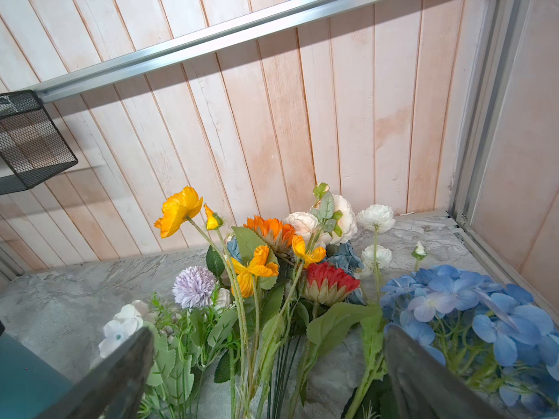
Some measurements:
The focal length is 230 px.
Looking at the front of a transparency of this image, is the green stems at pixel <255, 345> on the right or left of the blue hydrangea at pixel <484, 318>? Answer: left
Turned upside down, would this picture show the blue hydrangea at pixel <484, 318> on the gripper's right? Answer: no
